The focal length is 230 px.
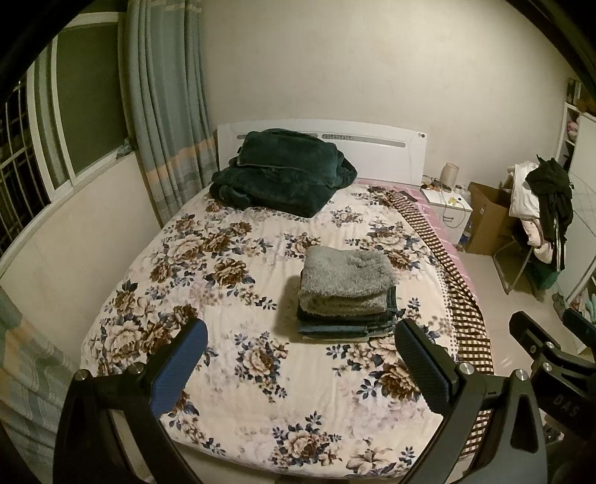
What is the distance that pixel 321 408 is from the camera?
0.571m

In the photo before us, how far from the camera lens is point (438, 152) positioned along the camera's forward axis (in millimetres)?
1669

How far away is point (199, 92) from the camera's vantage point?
4.842 feet

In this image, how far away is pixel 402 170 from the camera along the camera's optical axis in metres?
1.756

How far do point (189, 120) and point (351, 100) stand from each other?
1.344 m

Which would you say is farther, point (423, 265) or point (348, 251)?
point (423, 265)

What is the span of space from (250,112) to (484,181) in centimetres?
242.6

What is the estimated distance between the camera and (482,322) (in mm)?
725

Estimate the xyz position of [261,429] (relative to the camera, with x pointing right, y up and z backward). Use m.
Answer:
(-0.110, -0.513, -0.514)

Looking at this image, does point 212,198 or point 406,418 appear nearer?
point 406,418

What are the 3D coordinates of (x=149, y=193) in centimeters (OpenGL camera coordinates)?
(-110.4, 44.3, -138.9)

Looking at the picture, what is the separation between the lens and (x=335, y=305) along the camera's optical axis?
2.175ft

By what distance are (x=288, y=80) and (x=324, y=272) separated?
1713 millimetres

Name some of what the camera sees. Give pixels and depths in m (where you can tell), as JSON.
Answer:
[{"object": "cream floral bedspread", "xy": [231, 283], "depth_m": 0.966}, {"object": "window grille", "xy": [15, 149]}]

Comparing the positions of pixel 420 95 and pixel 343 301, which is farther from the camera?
pixel 420 95

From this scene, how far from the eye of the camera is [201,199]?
155.6 cm

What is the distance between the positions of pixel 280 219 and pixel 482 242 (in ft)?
6.505

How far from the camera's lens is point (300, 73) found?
145.1 cm
